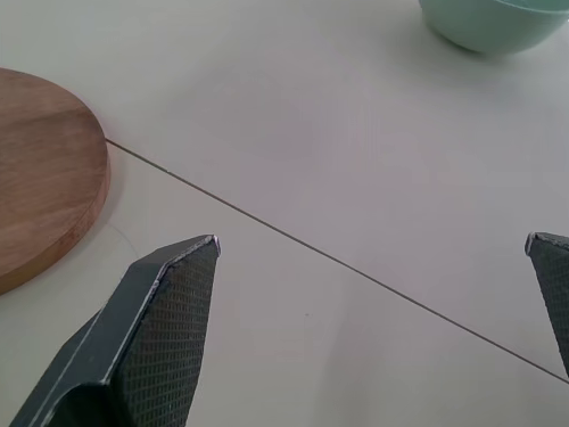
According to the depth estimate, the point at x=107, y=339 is 0.062 m from the camera.
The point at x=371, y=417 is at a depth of 0.181 m.
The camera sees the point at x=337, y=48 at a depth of 0.358 m.
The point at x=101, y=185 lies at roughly 0.218 m from the camera.
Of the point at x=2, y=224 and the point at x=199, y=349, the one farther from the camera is the point at x=2, y=224.
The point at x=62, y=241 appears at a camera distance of 0.199 m.
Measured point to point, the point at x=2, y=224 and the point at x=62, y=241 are 0.025 m apart.
